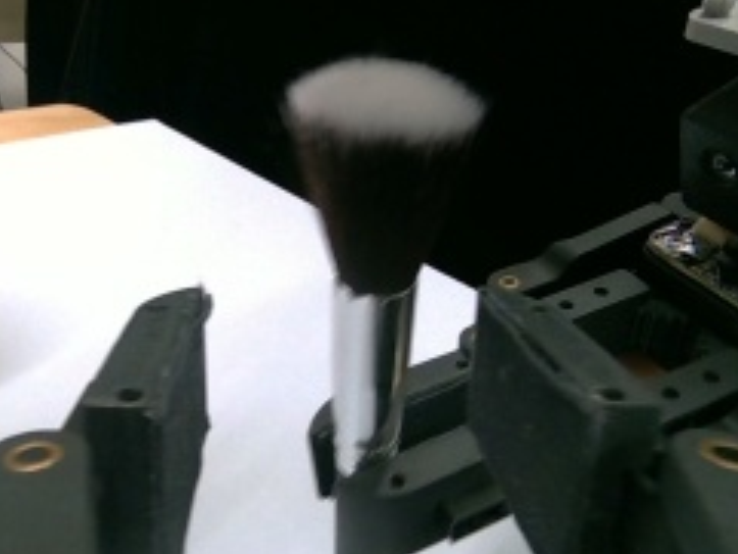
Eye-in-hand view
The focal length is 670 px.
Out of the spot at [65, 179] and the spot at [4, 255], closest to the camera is the spot at [4, 255].
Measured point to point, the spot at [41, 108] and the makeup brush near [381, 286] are 59.5 centimeters apart.
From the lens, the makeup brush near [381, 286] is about 10.3 centimeters away.
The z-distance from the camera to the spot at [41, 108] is 58.7 centimeters.
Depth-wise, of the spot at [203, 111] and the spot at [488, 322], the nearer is the spot at [488, 322].
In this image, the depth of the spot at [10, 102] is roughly 170.8 centimeters.
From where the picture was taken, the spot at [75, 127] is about 57.7 centimeters away.
